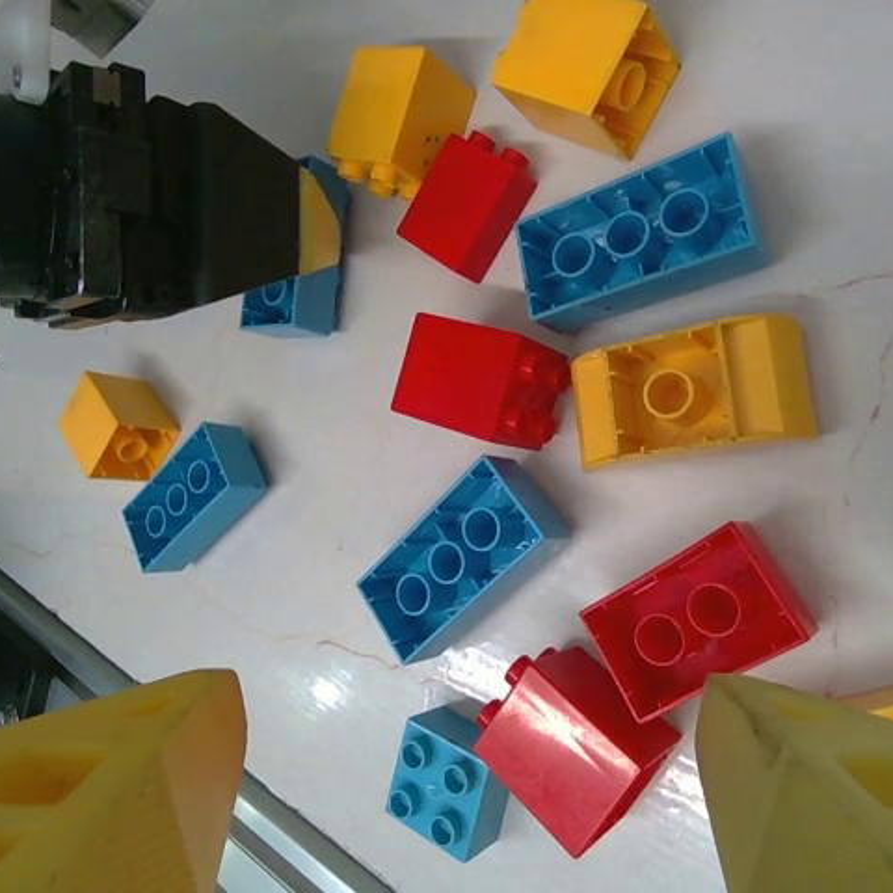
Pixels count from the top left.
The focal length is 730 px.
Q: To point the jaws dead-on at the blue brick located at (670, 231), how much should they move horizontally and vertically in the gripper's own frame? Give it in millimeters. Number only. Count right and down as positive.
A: [52, -37]
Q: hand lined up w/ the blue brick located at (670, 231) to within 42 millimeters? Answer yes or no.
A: no
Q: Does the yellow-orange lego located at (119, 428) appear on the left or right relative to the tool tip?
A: left
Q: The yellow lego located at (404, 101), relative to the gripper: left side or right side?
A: left
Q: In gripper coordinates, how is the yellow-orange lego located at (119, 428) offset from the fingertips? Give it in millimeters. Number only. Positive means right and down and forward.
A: [-150, 61, 212]
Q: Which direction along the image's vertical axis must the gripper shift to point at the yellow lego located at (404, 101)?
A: up
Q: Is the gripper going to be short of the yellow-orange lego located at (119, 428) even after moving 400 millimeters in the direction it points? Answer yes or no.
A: no
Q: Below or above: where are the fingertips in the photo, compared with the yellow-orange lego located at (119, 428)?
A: below
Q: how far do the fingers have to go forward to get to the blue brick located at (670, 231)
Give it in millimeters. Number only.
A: 128
